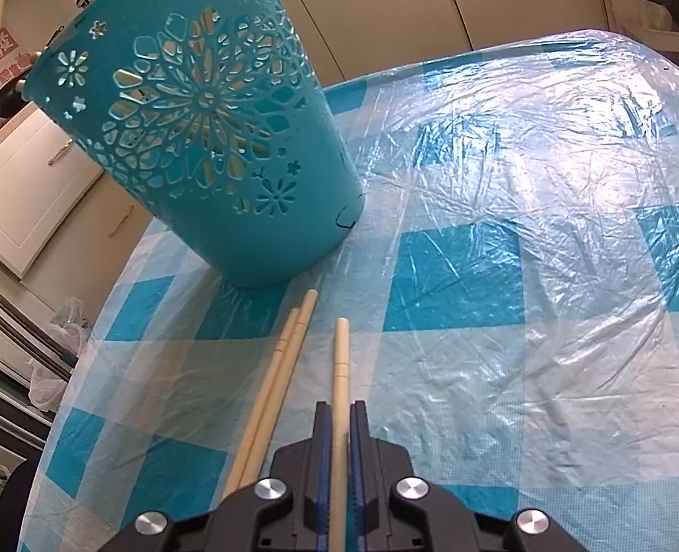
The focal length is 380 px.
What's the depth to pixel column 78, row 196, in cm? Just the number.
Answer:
97.9
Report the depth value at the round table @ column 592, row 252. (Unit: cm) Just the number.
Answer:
12.5
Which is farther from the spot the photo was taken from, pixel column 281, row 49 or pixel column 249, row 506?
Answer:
pixel column 281, row 49
